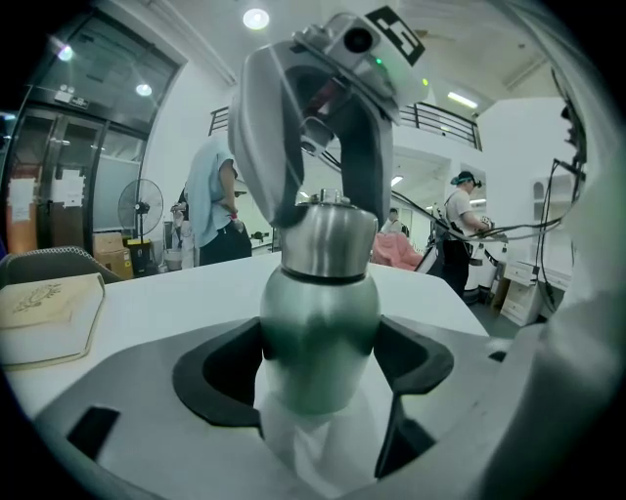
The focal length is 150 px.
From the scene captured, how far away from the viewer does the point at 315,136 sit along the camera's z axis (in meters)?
0.119

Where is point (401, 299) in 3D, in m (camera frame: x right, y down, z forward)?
(0.160, 0.099, 0.247)

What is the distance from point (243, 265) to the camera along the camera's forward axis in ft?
1.230

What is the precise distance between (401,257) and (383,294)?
188.9 cm

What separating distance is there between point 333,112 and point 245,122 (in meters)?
0.087

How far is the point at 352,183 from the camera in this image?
0.099 m

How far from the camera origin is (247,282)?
0.272 metres

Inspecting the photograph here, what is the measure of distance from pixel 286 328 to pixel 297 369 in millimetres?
32

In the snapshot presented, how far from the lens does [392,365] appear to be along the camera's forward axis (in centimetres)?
7.1

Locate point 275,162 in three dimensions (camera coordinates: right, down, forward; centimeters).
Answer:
(-1.3, -2.8, 4.4)

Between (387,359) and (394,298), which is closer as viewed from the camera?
(387,359)

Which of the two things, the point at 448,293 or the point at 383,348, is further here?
the point at 448,293

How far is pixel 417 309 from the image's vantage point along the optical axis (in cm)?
20.9

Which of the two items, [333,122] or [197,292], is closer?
[333,122]

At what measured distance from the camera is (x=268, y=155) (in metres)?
0.043

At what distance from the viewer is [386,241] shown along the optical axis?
1974mm

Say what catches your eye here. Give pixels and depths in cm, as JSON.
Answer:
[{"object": "travel cup", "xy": [318, 332], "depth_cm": 7.2}, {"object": "silver metal lid", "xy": [328, 240], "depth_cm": 6.8}]

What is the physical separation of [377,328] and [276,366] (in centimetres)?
7.4
